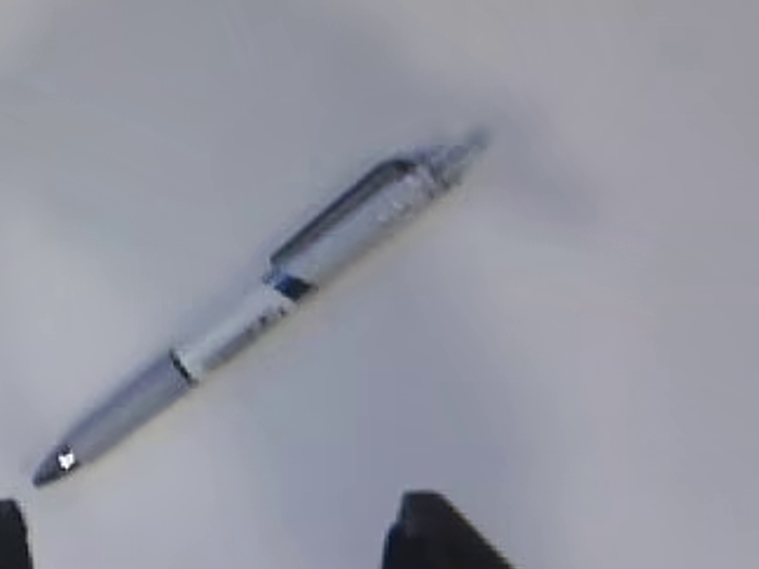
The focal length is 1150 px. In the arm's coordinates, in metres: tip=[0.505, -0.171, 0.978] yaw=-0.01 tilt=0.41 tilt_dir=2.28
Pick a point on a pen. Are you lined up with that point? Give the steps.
Pen: at (397, 190)
Spot straight below the gripper: (385, 301)
Offset right in the image ~ 0.004 m
Offset up in the image ~ 0.029 m
Image right, in the arm's axes = (cos(yaw), sin(yaw)) = (cos(-0.01), sin(-0.01)) = (1.000, -0.010)
Image up, in the arm's axes = (-sin(yaw), cos(yaw)) = (0.010, 1.000)
Move = offset right * image right + offset up * image up = 0.004 * (1.000, -0.010) + 0.029 * (0.010, 1.000) = (0.004, 0.029) m
Goal = tip + move = (0.505, -0.171) + (0.004, 0.029) = (0.509, -0.142) m
Distance to move = sqrt(0.004**2 + 0.029**2) = 0.029 m
Lined up (within 0.02 m)? 0.029 >= 0.02, so no
